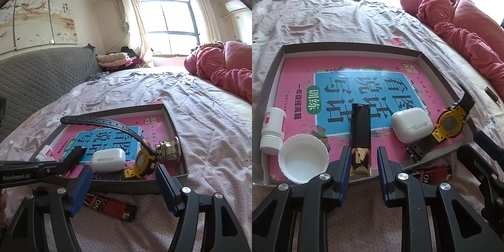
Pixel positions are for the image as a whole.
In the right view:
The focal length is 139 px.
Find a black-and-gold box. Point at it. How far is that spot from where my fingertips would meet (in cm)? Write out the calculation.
Where the fingertips would meet: at (365, 150), depth ≈ 13.1 cm
Black-and-gold box: at (360, 131), depth ≈ 14.0 cm
Ahead = object depth − fingertip depth = 14.0 − 13.1 = 0.9 cm
Right of the fingertips ≈ -0.5 cm
Down from the fingertips ≈ -1.7 cm
Total distance = √(ahead² + right² + down²) = √(0.9² + (-0.5)² + (-1.7)²) = 2.0 cm
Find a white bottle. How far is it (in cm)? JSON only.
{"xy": [272, 131], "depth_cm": 11.2}
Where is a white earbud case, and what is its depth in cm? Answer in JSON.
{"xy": [410, 125], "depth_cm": 15.9}
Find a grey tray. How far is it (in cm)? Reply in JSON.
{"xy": [352, 47], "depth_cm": 24.2}
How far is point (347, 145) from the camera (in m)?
0.15
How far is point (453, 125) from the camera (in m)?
0.17
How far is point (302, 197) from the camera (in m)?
0.06
